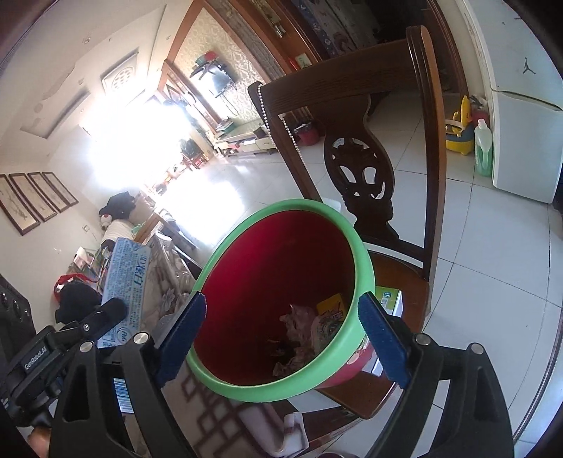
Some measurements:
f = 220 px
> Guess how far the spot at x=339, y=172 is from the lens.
0.484 meters
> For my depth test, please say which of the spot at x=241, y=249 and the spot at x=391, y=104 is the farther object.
the spot at x=391, y=104
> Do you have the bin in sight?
yes
